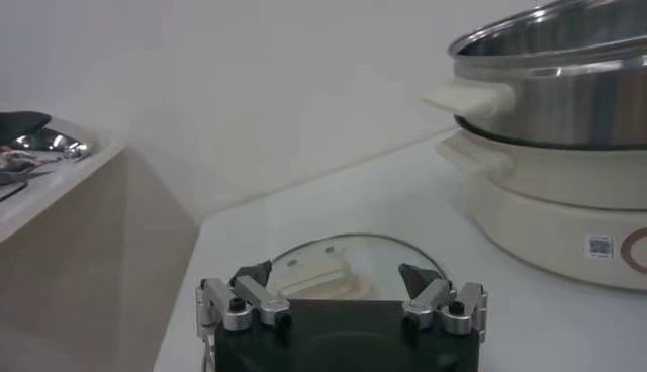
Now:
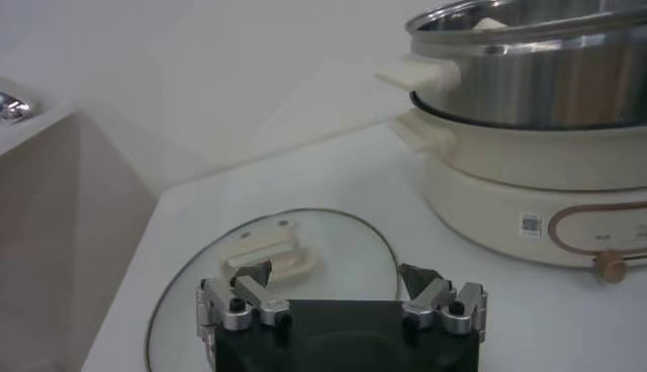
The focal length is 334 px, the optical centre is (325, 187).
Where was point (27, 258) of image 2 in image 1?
[80, 287]
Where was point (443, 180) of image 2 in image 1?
[495, 202]
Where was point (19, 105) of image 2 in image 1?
[78, 145]
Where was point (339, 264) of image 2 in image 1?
[390, 290]
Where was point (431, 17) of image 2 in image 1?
[471, 39]
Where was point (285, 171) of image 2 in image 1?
[324, 196]
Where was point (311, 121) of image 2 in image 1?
[347, 146]
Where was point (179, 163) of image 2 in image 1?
[220, 192]
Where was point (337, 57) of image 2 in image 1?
[370, 82]
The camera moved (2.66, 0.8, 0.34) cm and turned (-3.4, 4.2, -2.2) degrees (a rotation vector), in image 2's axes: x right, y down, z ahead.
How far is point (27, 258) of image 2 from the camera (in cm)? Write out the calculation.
In image 1: (80, 287)
Lens distortion: small
Without the rotation = (80, 287) rotated by (3.4, -4.2, 2.2) degrees = (41, 261)
Shift in x = 41 − 27 = 14 px
Pixels from centre = 41 − 325 = -284 px
Depth = (focal length × move right − pixels from centre × move ahead) ÷ shift = (334 × 2.66 − (-284) × 0.34) ÷ 14 = (888.44 − (-96.56)) ÷ 14 = 985 ÷ 14 = 70.4 cm
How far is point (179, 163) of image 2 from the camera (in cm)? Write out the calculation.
In image 1: (220, 192)
Lens distortion: small
Without the rotation = (220, 192) rotated by (3.4, -4.2, 2.2) degrees = (193, 167)
Shift in x = 193 − 179 = 14 px
Pixels from centre = 193 − 325 = -132 px
Depth = (focal length × move right − pixels from centre × move ahead) ÷ shift = (334 × 2.66 − (-132) × 0.34) ÷ 14 = (888.44 − (-44.88)) ÷ 14 = 933.32 ÷ 14 = 66.7 cm
